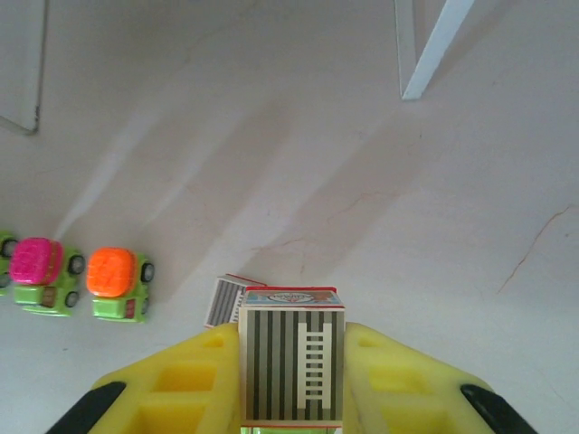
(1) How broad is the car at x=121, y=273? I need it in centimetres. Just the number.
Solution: 3.8
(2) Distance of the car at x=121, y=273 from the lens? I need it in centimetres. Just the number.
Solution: 21.0
